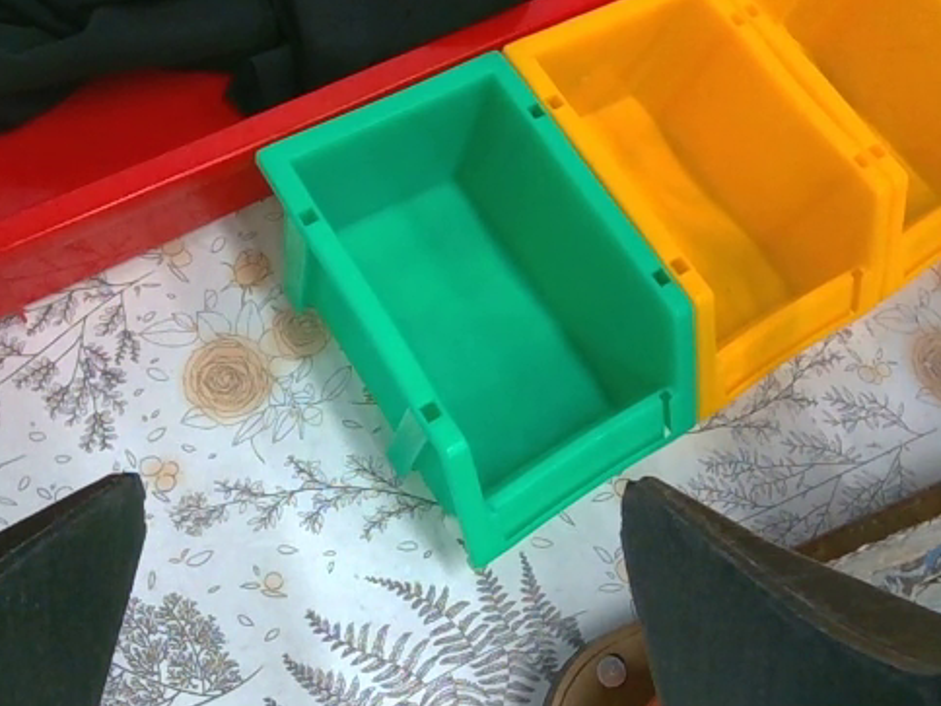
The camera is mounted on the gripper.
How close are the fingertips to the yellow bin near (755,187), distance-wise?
I estimate 13.6 inches.
